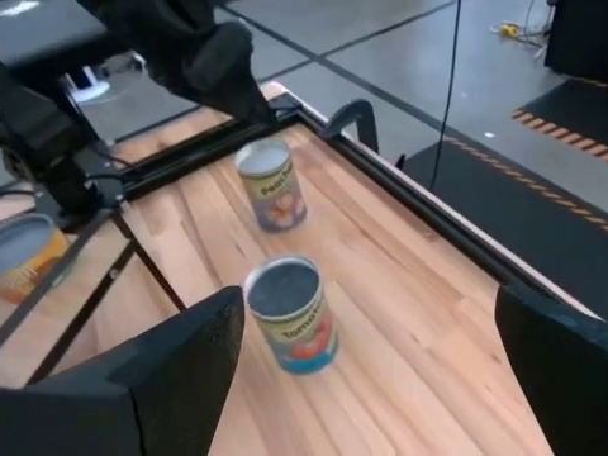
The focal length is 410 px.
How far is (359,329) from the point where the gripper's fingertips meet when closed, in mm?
319

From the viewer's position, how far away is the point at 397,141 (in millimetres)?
2085

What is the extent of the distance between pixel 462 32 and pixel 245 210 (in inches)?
113.98

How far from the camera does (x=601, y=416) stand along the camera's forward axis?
6.7 centimetres

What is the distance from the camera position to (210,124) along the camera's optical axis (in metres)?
0.77

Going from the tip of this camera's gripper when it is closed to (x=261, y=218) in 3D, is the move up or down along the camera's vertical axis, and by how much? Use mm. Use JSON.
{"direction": "up", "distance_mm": 31}

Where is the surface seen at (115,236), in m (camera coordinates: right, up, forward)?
(-0.151, -0.007, 0.345)

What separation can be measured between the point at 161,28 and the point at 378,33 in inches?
123.35

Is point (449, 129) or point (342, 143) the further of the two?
point (449, 129)

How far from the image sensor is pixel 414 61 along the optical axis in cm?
267.5

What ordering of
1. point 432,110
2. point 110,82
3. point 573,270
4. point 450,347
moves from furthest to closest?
point 110,82 > point 432,110 > point 573,270 > point 450,347

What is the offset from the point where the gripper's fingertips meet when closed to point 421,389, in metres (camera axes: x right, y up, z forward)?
(0.086, -0.125, 0.251)

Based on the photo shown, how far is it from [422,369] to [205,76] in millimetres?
308

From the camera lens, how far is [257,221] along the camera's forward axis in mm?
541

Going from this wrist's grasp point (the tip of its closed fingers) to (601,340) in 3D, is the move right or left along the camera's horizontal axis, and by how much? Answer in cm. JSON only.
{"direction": "right", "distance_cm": 3.4}

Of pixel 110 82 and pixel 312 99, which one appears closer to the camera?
pixel 312 99

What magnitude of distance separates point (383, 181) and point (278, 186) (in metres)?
0.15

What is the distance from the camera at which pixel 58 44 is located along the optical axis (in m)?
0.83

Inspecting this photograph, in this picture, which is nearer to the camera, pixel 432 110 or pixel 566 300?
pixel 566 300

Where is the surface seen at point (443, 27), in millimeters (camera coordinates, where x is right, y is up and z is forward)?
(1035, 1482, 2955)

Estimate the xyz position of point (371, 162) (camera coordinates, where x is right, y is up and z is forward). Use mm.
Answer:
(98, 93, 583)

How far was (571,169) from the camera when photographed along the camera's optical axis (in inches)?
64.51

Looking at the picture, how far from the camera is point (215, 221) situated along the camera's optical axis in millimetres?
578

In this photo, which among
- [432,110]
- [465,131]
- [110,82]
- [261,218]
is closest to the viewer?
[261,218]

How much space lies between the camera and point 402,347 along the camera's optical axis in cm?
39.0

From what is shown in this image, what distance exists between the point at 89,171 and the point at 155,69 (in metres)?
0.35

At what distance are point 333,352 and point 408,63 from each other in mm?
2650
